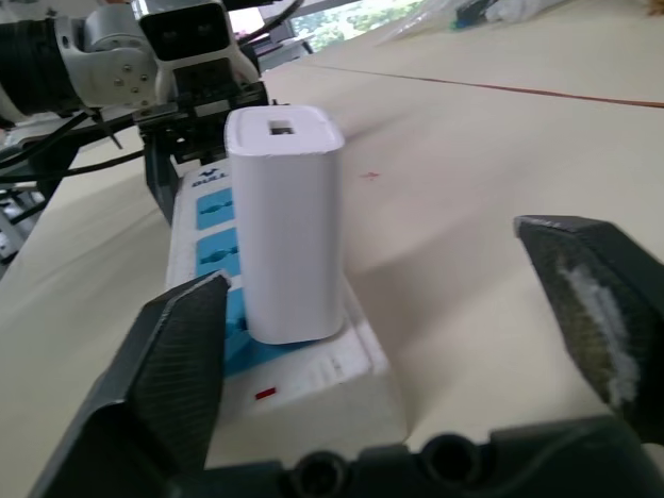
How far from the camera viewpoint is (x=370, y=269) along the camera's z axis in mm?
163

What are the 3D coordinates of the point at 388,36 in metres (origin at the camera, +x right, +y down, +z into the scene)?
(0.077, -0.289, 0.567)

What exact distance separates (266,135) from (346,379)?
0.053 meters

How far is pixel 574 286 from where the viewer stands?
76 millimetres

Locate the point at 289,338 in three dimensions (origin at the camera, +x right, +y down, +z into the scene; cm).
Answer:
(-0.9, 2.0, 9.3)

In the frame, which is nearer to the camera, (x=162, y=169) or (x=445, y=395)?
(x=445, y=395)

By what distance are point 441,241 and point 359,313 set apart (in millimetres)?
76

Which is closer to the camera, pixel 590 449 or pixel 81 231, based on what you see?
pixel 590 449

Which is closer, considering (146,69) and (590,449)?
(590,449)

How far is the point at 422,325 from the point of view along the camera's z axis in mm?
132

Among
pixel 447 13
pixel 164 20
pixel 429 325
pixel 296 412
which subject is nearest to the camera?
pixel 296 412

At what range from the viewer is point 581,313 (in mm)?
74

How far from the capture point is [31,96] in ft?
0.852

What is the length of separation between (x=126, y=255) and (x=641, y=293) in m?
0.266

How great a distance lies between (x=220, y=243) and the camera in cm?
14.8

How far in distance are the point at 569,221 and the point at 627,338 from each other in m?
0.027

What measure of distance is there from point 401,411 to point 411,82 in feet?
1.131

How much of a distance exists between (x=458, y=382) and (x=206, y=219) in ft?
0.357

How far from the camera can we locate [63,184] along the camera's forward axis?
1.478 feet

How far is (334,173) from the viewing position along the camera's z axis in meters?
0.081

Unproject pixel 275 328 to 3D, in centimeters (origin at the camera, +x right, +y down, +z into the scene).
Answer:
(-1.2, 1.7, 9.2)

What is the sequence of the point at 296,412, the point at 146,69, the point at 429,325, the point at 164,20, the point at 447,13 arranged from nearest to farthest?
the point at 296,412, the point at 429,325, the point at 164,20, the point at 146,69, the point at 447,13

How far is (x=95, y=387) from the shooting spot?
0.061 metres
